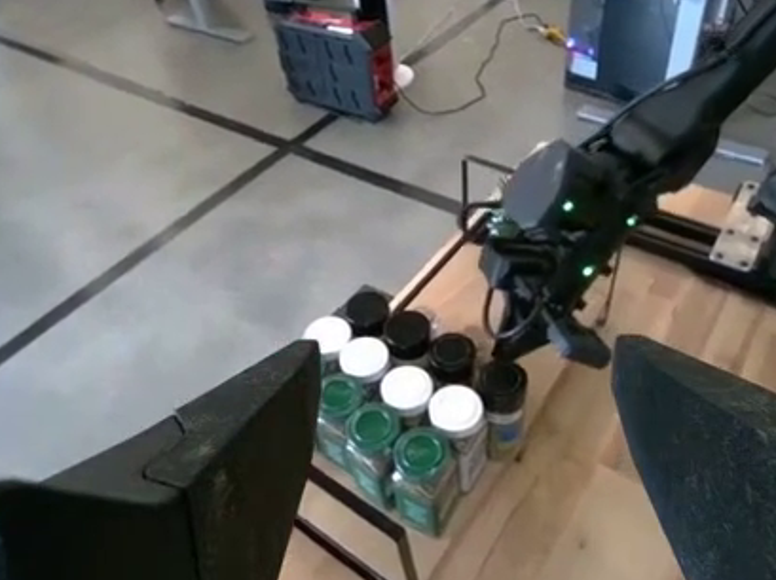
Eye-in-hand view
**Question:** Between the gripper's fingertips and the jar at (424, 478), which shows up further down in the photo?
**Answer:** the jar at (424, 478)

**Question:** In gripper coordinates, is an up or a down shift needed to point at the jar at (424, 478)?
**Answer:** down

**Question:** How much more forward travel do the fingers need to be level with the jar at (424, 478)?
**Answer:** 0.291 m

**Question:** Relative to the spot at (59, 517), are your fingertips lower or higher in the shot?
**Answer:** higher

